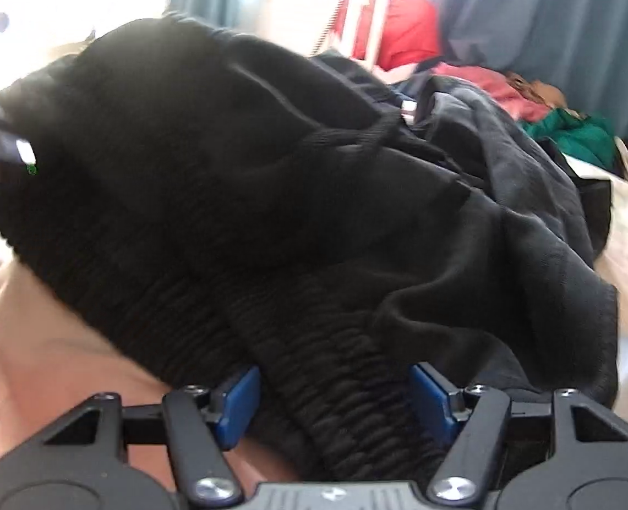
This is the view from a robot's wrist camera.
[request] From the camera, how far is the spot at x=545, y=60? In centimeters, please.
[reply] 128.2 centimeters, roughly.
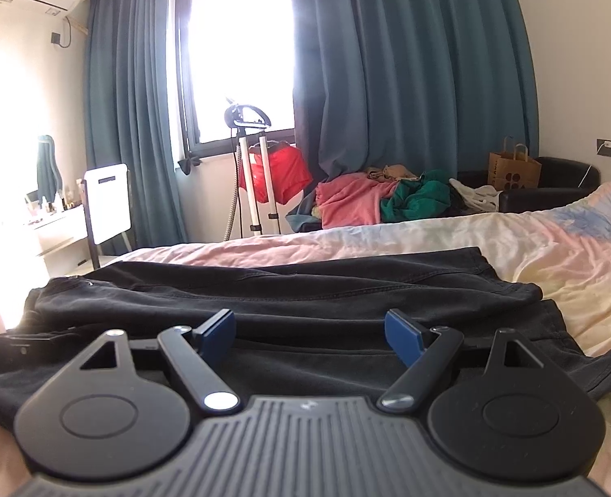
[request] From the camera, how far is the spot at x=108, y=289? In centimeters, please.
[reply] 44.4 centimeters, roughly.
